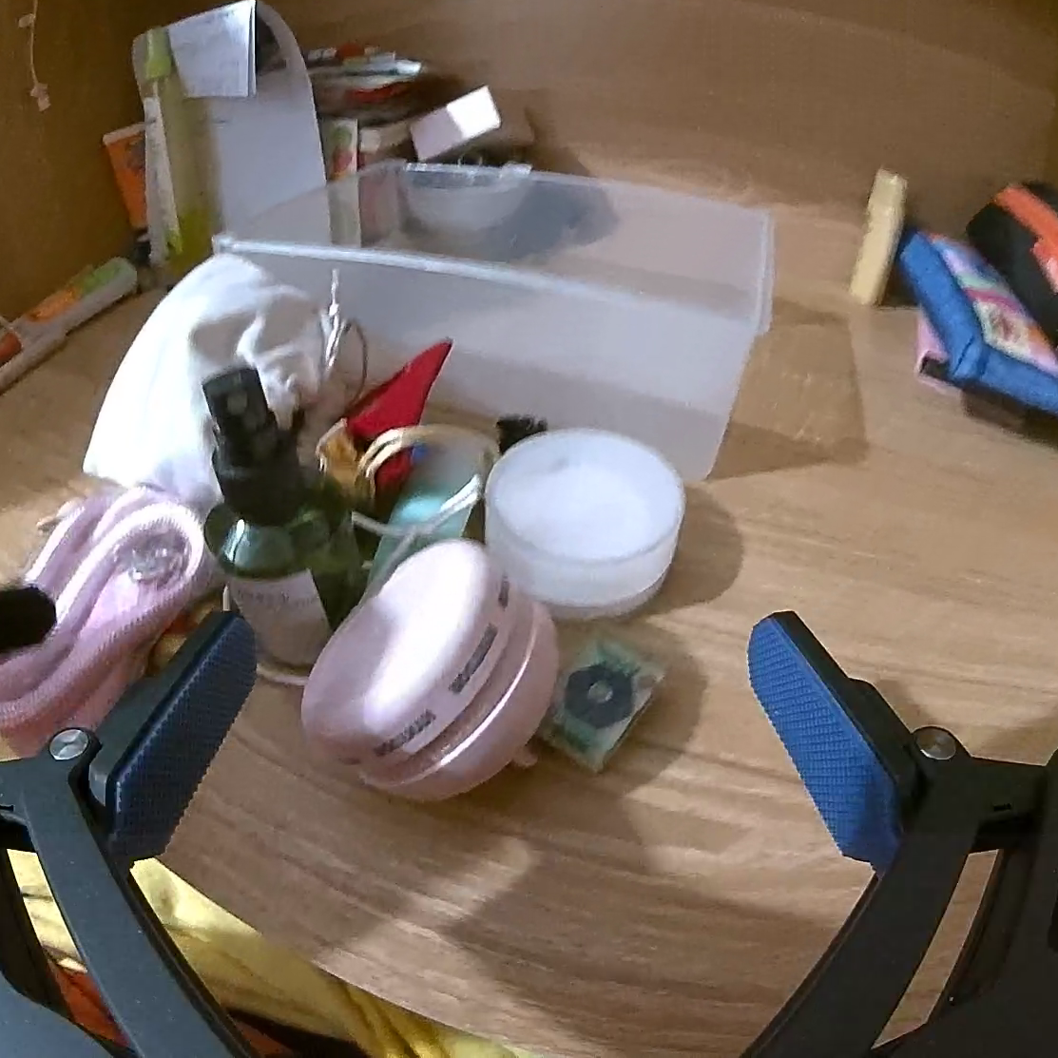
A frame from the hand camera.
Operator: If the wrist camera rolled 180 degrees about its lens axis, on which side of the white cloth pouch seen at <216, 354> would the blue pouch seen at <994, 337> appear, left or right?
Robot: Left
Operator: If the aim is to nudge the blue pouch seen at <994, 337> so it ends up nearer the white cloth pouch seen at <216, 354>, should the gripper contact the blue pouch seen at <994, 337> on its right or left side from the camera's perspective?
Robot: Right
Operator: Advising a photographer using on-camera flash on two matching objects: which risks being overexposed, the blue pouch seen at <994, 337> or the dark green spray bottle seen at <279, 526>?
Robot: The dark green spray bottle
